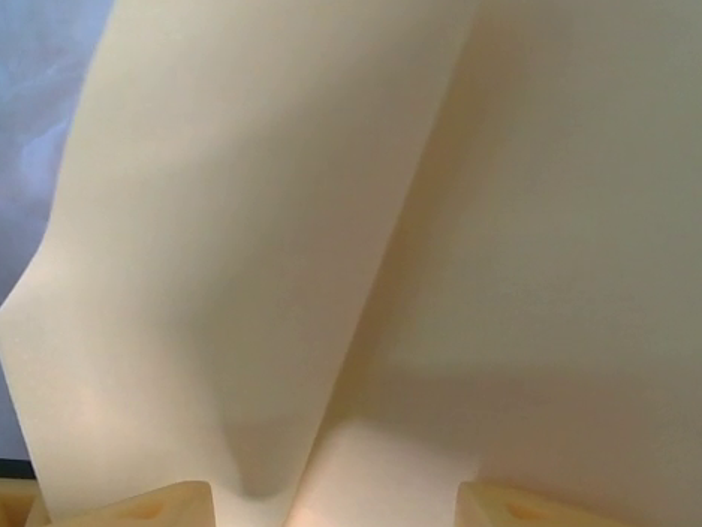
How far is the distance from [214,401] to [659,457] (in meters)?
0.06

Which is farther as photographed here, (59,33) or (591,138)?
(59,33)

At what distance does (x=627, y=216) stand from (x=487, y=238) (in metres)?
0.02

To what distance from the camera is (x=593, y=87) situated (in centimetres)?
7.2

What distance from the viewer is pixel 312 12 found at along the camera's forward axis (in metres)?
0.08

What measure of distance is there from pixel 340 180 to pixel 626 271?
0.128ft

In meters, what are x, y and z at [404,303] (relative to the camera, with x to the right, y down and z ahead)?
(0.008, 0.006, 0.084)

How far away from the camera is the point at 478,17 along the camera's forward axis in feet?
0.25

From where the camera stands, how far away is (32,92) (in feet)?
0.45

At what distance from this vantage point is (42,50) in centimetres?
13.3

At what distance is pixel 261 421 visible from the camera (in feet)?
0.31

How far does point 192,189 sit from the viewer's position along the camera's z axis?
9.1 cm

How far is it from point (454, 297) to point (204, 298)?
1.52 inches

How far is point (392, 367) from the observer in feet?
0.28

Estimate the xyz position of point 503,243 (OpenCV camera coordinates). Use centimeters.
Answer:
(2.0, -0.3, 7.8)

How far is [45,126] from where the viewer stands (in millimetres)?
136

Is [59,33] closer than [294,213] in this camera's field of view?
No

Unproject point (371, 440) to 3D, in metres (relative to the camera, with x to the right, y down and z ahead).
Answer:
(0.003, 0.027, 0.088)

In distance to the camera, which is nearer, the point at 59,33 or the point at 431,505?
the point at 431,505

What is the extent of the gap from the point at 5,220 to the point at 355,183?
0.371 ft
